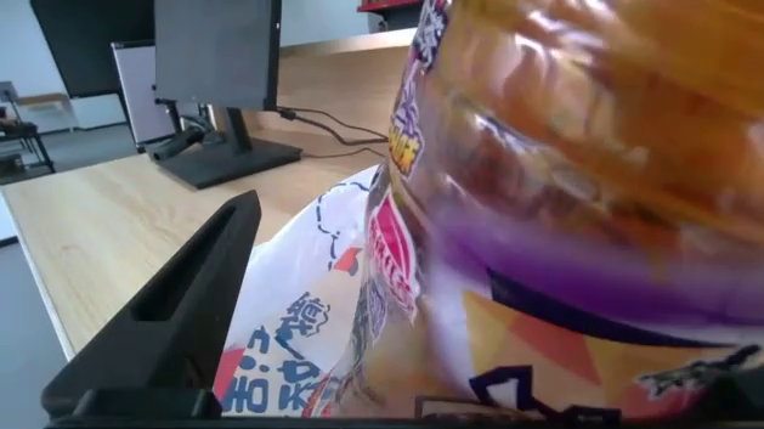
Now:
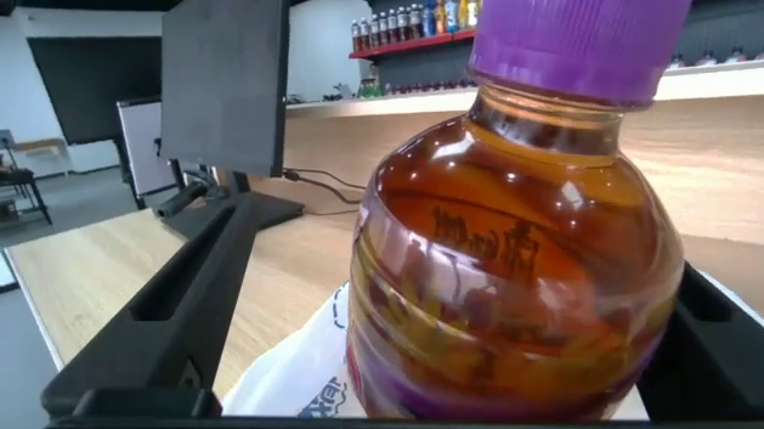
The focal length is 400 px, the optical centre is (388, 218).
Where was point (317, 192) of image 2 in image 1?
[315, 137]
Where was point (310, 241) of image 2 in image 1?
[305, 182]
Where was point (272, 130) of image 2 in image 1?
[265, 59]
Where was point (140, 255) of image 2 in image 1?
[132, 194]
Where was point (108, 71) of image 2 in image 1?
[108, 20]
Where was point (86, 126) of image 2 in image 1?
[88, 80]
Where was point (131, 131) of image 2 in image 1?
[127, 75]
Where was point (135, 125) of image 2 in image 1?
[131, 69]
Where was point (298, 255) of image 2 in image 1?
[292, 195]
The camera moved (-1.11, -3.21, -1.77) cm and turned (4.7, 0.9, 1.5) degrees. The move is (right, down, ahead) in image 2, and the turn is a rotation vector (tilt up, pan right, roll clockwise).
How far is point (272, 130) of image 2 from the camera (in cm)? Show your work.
Match in image 1: (265, 59)
Lens distortion: small
Corrected for the turn = (265, 59) rotated by (-4.7, -0.9, -1.5) degrees = (258, 98)
Disparity in y = 98 - 130 = -32 px
Pixels from centre = 98 - 218 = -120 px
Depth = (focal length * move down - pixels from centre * move ahead) / disparity = (400 * (-3.21) - (-120) * (-1.77)) / (-32) = (-1284 - 212.4) / (-32) = -1496.4 / (-32) = 46.8 cm
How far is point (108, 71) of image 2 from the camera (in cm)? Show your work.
Match in image 1: (108, 20)
Lens distortion: small
Corrected for the turn = (108, 20) rotated by (-4.7, -0.9, -1.5) degrees = (104, 65)
Disparity in y = 65 - 71 = -6 px, too small to triangulate
Estimated depth ~ 256.0 cm
